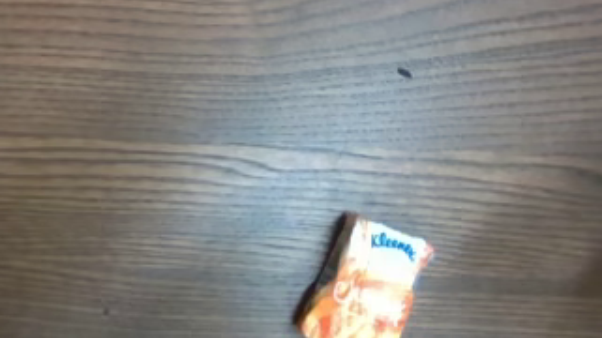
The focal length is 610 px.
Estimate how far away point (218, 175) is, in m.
0.35
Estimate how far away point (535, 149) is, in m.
0.36
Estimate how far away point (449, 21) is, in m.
0.35
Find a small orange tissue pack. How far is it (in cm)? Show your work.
Pixel: (357, 307)
Opposite edges: (320, 274), (409, 308)
Span in pixels = sqrt((409 - 320)**2 + (308 - 274)**2) = 95 px
Actual span ~ 5.0 cm
Distance from the camera = focal length * actual span / span in pixels = 610 * 5.0 / 95 = 32.1 cm
